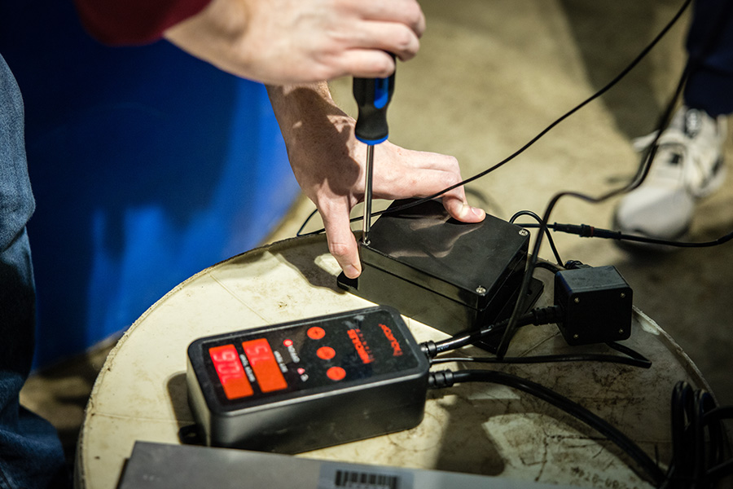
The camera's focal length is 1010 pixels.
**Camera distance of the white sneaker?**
Approximately 134.6 cm.

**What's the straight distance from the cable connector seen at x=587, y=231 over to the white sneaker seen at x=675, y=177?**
I get 66.5 cm.

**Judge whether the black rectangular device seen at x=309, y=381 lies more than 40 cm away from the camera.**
Yes.

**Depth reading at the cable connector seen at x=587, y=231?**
It's 73.5 cm away.

